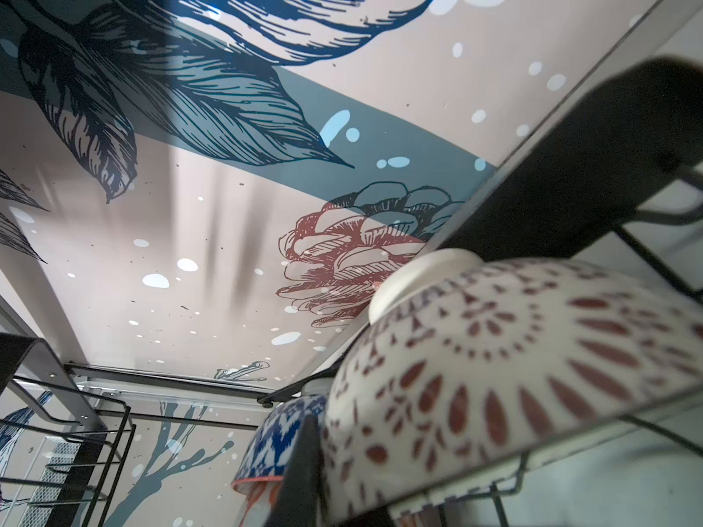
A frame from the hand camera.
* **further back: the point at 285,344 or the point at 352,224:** the point at 285,344
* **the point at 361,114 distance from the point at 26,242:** 38 cm
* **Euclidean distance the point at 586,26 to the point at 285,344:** 47 cm
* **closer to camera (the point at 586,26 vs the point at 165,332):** the point at 586,26
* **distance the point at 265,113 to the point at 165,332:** 41 cm
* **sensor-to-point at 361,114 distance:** 20 cm
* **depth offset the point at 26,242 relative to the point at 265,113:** 9 cm
